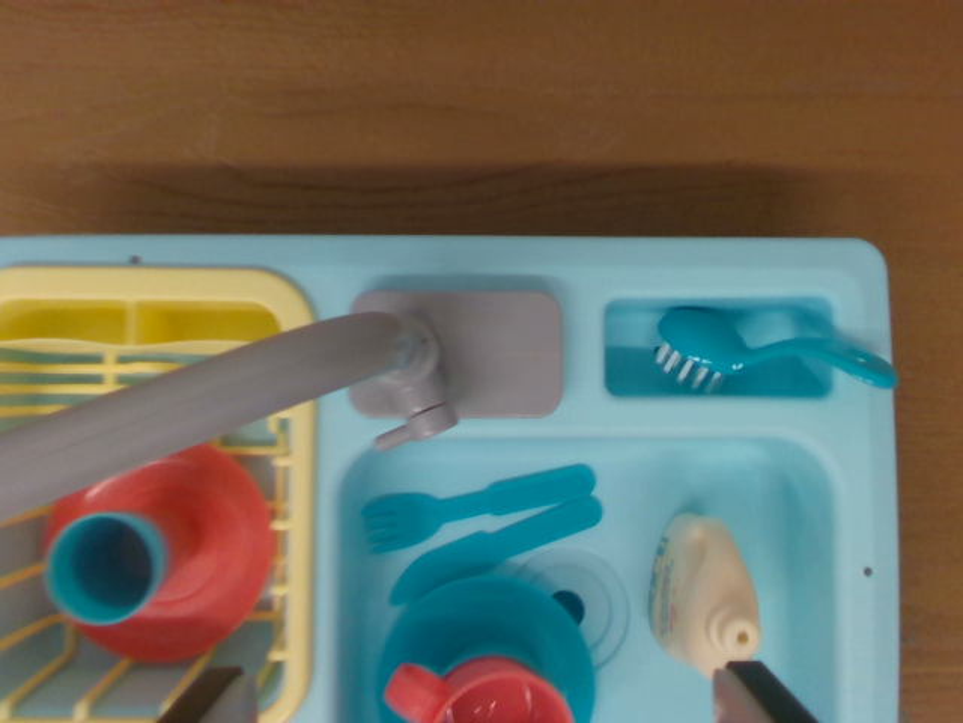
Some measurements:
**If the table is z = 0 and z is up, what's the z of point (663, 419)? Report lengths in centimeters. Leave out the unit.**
10.0

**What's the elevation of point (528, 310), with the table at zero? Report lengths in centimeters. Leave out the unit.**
11.7

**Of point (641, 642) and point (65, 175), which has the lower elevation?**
point (65, 175)

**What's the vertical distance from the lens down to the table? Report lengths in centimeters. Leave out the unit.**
46.9

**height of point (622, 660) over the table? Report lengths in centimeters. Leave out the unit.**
3.8

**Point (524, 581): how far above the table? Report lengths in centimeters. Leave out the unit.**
4.3

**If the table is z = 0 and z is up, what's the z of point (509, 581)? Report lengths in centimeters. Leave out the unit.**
5.1

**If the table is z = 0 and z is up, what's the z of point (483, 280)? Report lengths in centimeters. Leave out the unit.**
10.7

